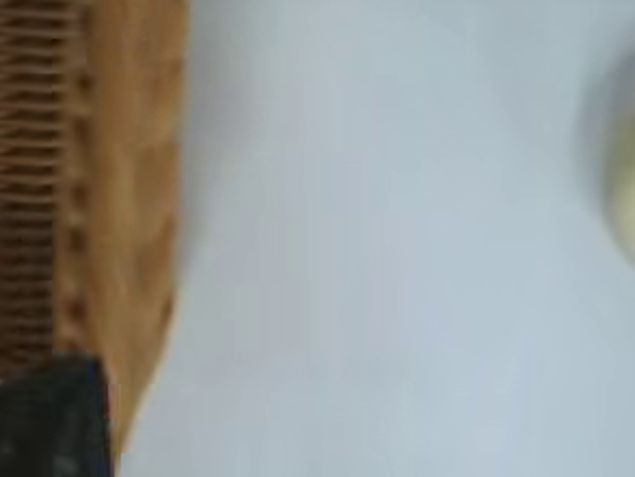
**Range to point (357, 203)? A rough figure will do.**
Roughly 32 cm.

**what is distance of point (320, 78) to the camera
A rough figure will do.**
32 cm or so.

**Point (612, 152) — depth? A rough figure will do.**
30 cm.

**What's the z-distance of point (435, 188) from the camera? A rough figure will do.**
It's about 31 cm away.

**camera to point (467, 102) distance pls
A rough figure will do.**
Point (467, 102) sits about 31 cm away.

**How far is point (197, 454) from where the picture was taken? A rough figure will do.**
Looks like 35 cm.

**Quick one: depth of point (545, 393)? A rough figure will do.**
31 cm, roughly.

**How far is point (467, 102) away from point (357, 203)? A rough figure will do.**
Close to 4 cm.

